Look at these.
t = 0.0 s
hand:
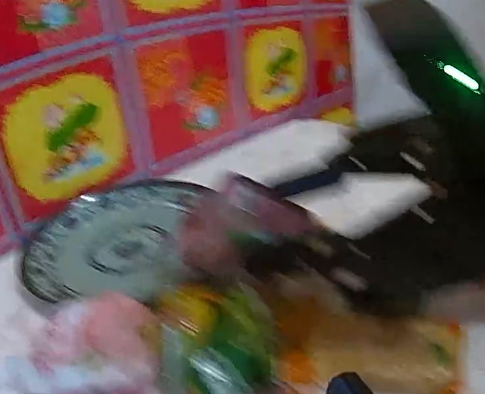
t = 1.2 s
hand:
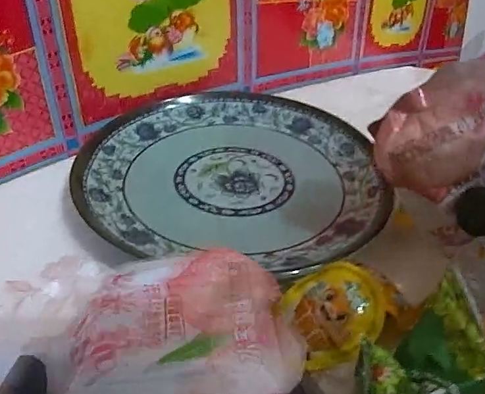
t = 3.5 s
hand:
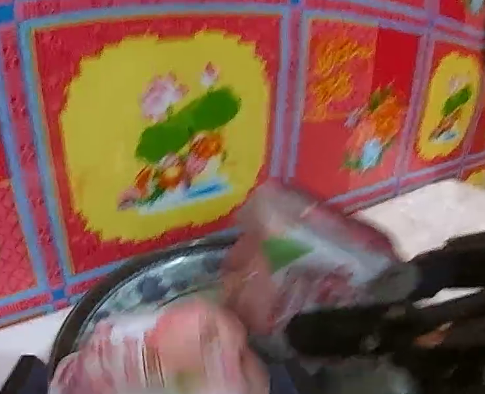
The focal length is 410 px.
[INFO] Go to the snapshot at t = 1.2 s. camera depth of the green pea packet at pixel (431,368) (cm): 11.1
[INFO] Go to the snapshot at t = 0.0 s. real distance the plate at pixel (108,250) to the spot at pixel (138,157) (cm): 12.7
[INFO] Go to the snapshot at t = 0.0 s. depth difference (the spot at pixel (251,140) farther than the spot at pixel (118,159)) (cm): 10.9
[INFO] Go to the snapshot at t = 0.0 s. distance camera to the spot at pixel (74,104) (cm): 33.4
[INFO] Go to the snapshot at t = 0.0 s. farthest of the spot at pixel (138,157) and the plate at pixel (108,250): spot at pixel (138,157)
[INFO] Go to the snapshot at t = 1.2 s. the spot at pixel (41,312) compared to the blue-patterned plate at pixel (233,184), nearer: spot at pixel (41,312)
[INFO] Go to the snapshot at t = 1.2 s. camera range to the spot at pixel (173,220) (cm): 19.7
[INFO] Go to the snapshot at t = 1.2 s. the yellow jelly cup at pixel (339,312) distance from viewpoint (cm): 13.9
